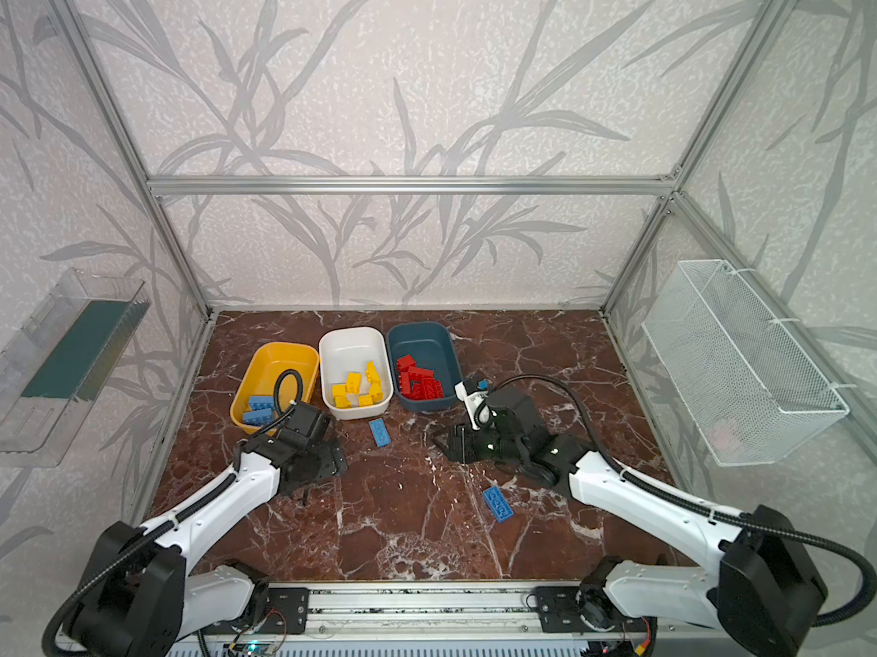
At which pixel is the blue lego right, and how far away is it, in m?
(493, 496), 0.867 m
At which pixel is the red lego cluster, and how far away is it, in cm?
(416, 383), 103.8 cm
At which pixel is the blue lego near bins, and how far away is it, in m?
(381, 436), 0.970 m
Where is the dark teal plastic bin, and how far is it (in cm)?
(433, 345), 113.6 cm
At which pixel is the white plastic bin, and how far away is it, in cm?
(343, 351), 111.5 cm
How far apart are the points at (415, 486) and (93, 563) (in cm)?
59.9
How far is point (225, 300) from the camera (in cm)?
125.0
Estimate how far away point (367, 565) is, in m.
0.81
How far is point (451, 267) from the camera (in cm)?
117.2
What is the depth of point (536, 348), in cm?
114.5
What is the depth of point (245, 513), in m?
0.55
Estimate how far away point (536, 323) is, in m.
1.20
